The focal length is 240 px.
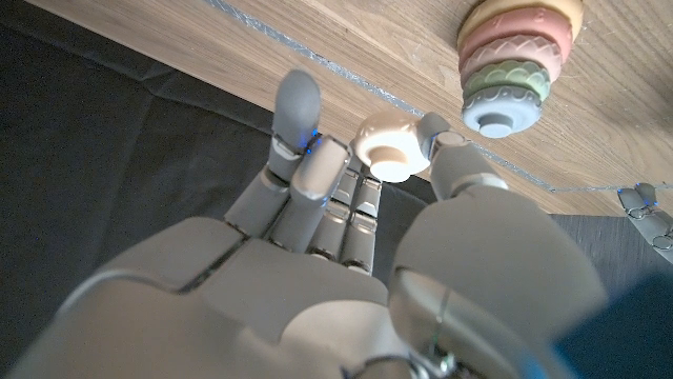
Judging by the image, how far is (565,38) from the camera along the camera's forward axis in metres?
0.182

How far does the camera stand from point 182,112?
0.489 metres

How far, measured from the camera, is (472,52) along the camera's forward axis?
0.211 metres

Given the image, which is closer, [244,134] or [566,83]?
[566,83]

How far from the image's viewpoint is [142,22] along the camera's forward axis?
367 mm

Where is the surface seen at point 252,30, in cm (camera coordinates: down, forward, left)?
(-20.8, 31.5, 11.8)

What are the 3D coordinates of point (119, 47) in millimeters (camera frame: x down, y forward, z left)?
(-263, 446, 421)

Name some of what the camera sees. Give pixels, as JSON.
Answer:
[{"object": "small cream ring", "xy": [388, 148]}]

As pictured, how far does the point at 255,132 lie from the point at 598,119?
579 millimetres

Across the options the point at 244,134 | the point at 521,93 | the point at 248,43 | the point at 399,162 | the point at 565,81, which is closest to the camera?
the point at 399,162

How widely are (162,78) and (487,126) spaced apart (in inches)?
23.04

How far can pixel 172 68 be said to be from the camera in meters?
0.483

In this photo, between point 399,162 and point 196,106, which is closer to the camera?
point 399,162

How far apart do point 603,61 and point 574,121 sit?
0.358 feet

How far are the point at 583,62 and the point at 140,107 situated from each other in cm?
67.7

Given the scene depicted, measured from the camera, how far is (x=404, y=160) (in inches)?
5.27

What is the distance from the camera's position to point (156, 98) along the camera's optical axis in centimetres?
47.3

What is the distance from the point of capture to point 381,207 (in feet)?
2.189
